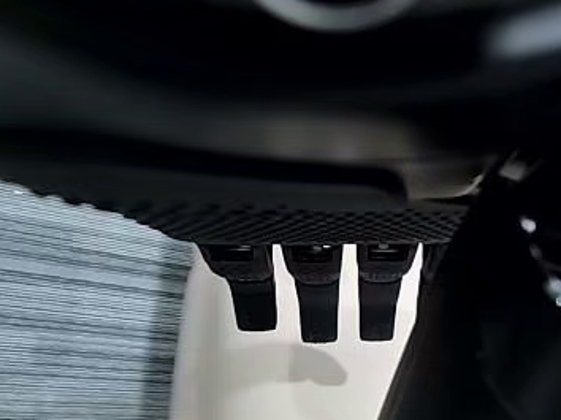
Nearer to camera: pixel (x=251, y=221), or pixel (x=381, y=141)? Tell me briefly.
Pixel (x=381, y=141).
Nearer to camera: pixel (x=509, y=392), or pixel (x=332, y=397)? Tell me briefly.
Pixel (x=509, y=392).
Nearer to camera: pixel (x=116, y=344), or pixel (x=442, y=358)? Tell me briefly.
Pixel (x=442, y=358).
Measure how far pixel (x=430, y=143) and pixel (x=116, y=344) are from each other. Tell me briefly.
Close to 27.1 inches.
From the camera, how far is pixel (x=430, y=143)? Tell me briefly.
Roughly 2.5 inches from the viewpoint.
Q: distance between pixel (x=442, y=358) and pixel (x=381, y=141)? Tell me briefly.
It's about 1.3 inches.
How distant is pixel (x=251, y=221) from pixel (x=509, y=392)? Tell me briefly.
The distance is about 2.0 inches.
